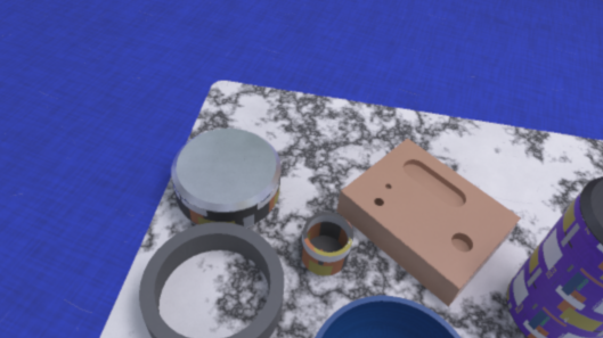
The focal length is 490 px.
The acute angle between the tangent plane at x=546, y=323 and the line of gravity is 0 degrees.
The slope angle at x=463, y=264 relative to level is 0 degrees.
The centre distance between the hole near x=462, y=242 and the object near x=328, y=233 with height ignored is 9.9 cm.
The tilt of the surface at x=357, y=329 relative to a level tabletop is 66 degrees.
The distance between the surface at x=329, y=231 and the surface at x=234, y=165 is 9.0 cm.
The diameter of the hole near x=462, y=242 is 1.6 cm.
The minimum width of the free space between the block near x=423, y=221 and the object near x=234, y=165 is 4.8 cm.
